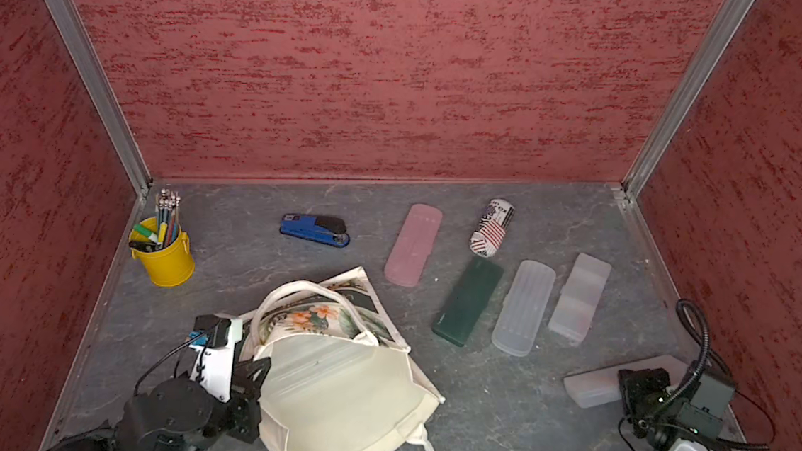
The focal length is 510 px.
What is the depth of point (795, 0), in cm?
80.6
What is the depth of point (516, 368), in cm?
94.4
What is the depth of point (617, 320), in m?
1.012
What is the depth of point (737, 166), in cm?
92.5
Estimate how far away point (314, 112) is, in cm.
110.2
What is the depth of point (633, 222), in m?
1.209
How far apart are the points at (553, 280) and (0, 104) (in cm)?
102.2
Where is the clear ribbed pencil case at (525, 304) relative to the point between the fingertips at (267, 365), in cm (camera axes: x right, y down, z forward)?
44.5, -3.1, 34.8
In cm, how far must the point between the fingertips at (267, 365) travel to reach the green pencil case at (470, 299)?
49.9
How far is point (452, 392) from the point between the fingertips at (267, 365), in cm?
39.2
